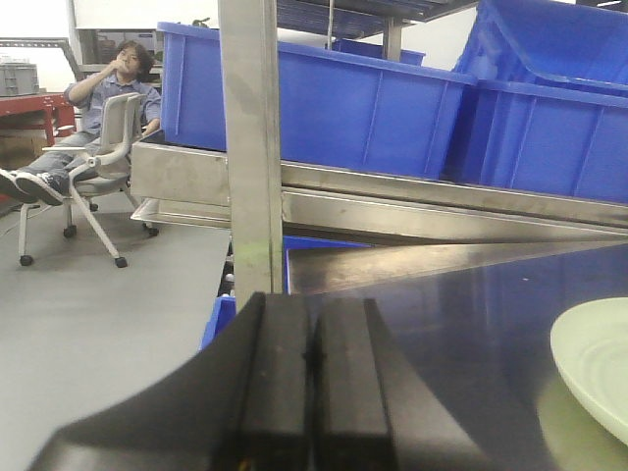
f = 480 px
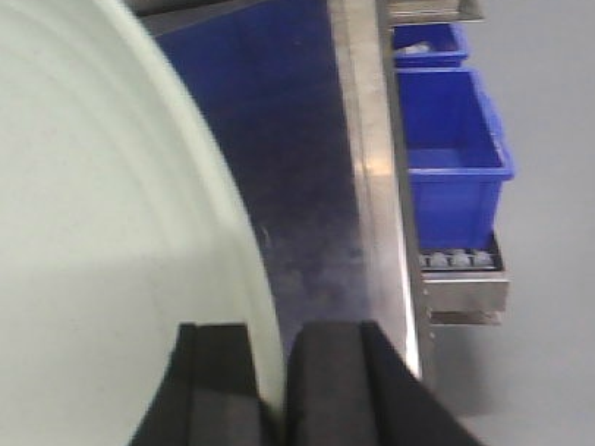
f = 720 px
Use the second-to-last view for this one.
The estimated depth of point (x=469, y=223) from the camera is 64 cm.
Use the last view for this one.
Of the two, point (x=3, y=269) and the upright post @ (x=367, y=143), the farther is the upright post @ (x=367, y=143).
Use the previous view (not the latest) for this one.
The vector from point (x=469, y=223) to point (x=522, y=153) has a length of 14 cm.
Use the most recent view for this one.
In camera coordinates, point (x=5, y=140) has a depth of 15 cm.
